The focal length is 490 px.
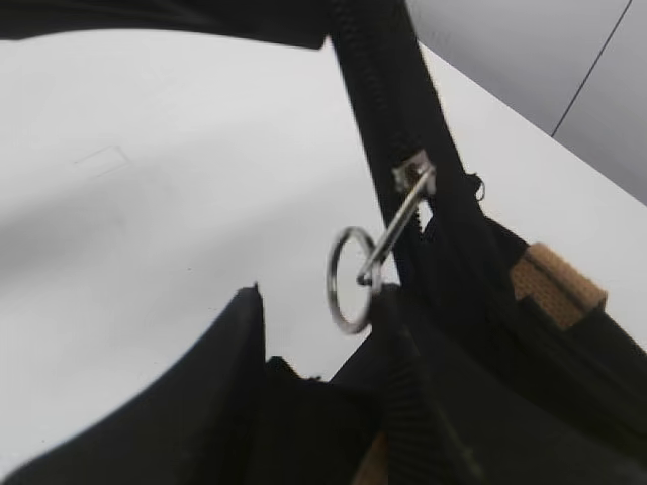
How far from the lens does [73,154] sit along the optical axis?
411mm

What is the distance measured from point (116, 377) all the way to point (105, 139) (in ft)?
0.691

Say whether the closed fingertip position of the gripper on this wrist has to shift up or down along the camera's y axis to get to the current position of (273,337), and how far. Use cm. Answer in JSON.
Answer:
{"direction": "down", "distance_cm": 4.8}

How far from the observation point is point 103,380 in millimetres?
302

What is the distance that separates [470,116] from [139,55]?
0.326 m

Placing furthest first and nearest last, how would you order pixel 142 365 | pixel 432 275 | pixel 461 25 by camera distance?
1. pixel 461 25
2. pixel 142 365
3. pixel 432 275

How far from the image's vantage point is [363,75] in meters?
0.091

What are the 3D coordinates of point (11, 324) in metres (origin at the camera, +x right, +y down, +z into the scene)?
(-0.202, 0.065, 0.321)

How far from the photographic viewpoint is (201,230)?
0.370 m

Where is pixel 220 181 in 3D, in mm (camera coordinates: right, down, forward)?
(-84, -34, 399)

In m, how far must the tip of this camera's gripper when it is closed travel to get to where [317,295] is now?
0.221

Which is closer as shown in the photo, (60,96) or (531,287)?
(531,287)

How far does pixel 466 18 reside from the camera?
56.8 cm

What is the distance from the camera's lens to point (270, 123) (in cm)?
43.9

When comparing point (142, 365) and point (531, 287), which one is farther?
point (142, 365)

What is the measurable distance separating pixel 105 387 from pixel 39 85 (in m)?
0.306

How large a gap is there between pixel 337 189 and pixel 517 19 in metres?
0.289

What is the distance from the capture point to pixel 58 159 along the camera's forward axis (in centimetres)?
40.8

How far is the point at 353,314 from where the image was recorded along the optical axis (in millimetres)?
335

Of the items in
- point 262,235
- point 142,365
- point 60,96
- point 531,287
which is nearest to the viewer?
point 531,287

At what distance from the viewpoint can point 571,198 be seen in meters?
0.405

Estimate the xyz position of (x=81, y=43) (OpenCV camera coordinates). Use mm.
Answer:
(-244, -180, 499)

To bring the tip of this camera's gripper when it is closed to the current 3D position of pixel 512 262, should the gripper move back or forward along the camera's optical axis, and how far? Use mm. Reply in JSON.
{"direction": "forward", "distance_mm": 39}

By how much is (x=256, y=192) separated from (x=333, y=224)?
68 millimetres

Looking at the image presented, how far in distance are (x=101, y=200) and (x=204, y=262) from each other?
102 millimetres

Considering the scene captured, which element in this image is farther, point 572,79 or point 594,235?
point 572,79

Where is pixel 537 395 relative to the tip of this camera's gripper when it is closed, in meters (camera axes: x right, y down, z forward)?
(0.057, 0.020, 0.011)
